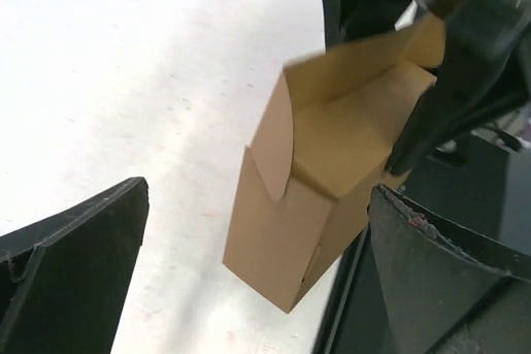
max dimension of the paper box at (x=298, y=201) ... 17 cm
